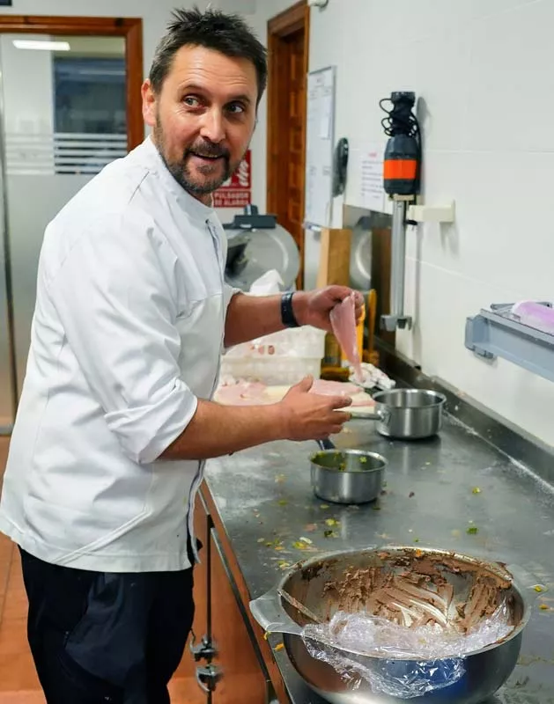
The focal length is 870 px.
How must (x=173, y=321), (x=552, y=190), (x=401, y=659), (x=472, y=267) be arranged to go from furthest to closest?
(x=472, y=267) > (x=552, y=190) > (x=173, y=321) > (x=401, y=659)

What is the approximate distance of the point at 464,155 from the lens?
203 centimetres

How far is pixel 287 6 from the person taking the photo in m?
3.68

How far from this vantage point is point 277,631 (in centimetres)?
94

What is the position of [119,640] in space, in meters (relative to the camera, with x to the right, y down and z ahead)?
(-0.24, 0.44, 1.32)

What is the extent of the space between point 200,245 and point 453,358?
990 millimetres

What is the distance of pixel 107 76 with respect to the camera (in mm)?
4188

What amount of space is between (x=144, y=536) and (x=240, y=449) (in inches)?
8.0

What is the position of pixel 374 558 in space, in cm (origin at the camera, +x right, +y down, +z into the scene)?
(13, 28, 118)

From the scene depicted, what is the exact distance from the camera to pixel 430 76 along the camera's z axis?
2209mm

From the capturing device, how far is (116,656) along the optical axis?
1324 millimetres

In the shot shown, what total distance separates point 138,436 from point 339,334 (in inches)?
26.9

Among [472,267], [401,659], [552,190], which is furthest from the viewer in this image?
[472,267]

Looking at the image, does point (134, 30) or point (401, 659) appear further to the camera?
point (134, 30)

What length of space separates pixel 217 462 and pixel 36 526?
21.6 inches

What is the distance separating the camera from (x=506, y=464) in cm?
179

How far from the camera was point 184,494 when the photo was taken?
1351mm

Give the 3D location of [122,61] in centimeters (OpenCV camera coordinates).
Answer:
(-74, -140, 417)

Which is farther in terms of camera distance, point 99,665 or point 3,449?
point 3,449

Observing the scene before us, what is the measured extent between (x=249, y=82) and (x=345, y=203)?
168 cm

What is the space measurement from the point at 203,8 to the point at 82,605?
3.29 meters

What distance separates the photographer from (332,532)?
1.45 m
